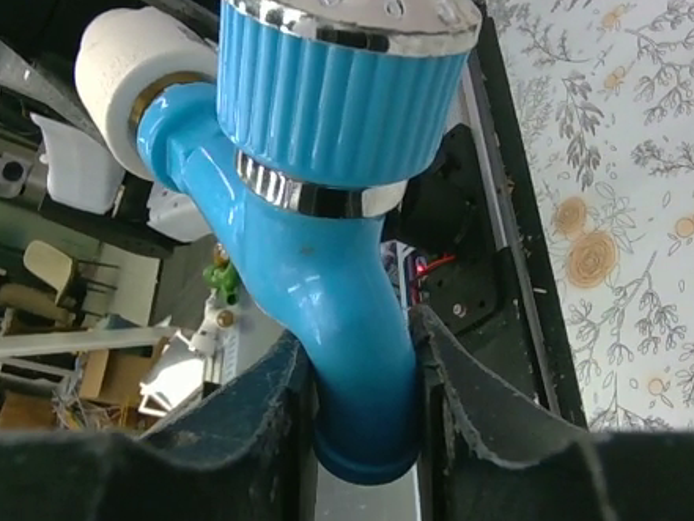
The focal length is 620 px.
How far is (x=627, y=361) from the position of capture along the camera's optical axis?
1.160 ft

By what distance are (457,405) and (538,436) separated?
0.015m

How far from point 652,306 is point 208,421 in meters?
0.332

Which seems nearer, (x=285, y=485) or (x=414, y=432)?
(x=285, y=485)

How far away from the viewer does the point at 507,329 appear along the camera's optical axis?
43.8 cm

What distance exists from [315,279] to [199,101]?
6.1 cm

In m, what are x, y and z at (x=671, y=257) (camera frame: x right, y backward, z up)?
(0.189, -0.349, 0.002)

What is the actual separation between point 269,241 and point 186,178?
0.039 metres

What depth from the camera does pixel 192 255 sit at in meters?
3.983

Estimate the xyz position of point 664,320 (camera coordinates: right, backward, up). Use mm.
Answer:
(181, -342, -34)

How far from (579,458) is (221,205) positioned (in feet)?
0.316

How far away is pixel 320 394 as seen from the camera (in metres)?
0.114

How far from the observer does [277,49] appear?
0.287ft

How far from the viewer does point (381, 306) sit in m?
0.111

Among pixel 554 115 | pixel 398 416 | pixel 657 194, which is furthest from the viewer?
pixel 554 115

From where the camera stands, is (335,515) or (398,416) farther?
(335,515)

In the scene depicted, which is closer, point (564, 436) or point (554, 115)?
point (564, 436)

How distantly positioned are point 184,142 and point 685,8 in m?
0.394

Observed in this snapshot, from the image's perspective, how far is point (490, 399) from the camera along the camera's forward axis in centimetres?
8.9

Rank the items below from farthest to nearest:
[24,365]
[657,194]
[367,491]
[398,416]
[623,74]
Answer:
[24,365]
[367,491]
[623,74]
[657,194]
[398,416]

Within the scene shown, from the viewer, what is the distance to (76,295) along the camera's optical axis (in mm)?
4248

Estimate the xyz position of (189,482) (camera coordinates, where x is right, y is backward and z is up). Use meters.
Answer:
(-0.011, -0.044, -0.016)

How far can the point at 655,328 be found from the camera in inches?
13.56
